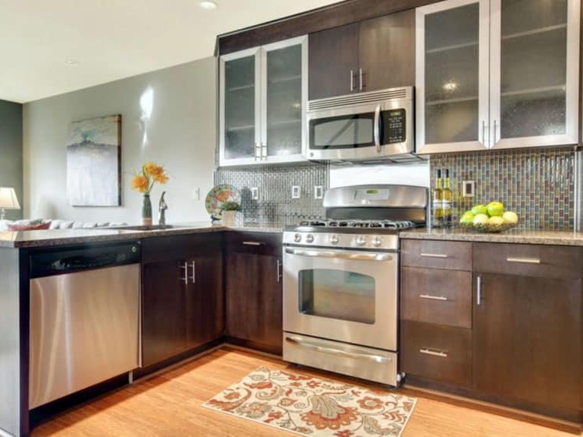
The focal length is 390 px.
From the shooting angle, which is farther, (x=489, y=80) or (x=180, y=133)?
(x=180, y=133)

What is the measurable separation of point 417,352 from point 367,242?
2.19ft

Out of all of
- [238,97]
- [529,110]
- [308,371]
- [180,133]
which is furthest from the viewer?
[180,133]

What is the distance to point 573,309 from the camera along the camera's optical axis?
1.79 meters

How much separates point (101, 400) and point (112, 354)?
0.25 m

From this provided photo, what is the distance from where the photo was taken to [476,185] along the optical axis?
2.51m

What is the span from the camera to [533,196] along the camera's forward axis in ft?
7.69

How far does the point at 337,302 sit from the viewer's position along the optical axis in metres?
2.42

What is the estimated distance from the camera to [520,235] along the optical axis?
76.6 inches

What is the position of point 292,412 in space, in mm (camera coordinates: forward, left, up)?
(1993, -5, -982)

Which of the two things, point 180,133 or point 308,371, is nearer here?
point 308,371

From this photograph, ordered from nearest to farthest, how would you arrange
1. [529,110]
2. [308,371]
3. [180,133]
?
[529,110] → [308,371] → [180,133]

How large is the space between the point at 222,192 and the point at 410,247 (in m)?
1.85

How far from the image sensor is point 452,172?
260 centimetres

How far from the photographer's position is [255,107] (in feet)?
10.0

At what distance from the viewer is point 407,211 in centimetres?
270

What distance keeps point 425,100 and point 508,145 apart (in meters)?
0.55

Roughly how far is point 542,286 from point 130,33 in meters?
3.40

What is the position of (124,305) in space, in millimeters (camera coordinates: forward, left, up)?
(2235, 935, -488)

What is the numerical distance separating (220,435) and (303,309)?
0.92m

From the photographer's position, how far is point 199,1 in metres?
2.69

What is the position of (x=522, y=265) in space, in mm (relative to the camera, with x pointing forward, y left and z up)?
(1899, -1127, -228)
